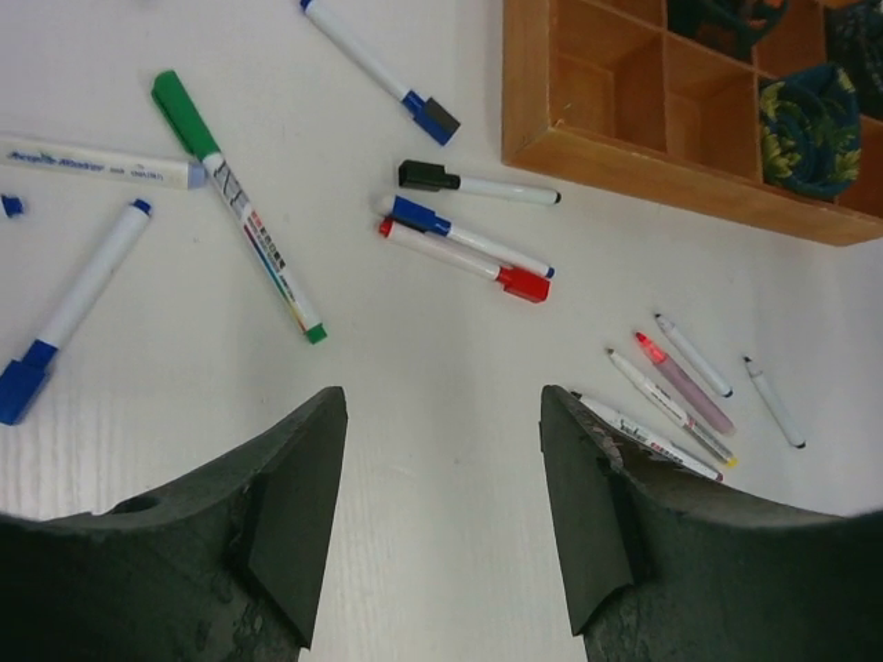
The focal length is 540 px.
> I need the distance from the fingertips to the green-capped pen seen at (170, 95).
197 millimeters
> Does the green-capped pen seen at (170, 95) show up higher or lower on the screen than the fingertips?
higher
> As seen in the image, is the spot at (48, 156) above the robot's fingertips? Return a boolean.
true
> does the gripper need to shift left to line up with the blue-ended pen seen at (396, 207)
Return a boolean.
true
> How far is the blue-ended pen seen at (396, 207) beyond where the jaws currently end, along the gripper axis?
146 millimeters
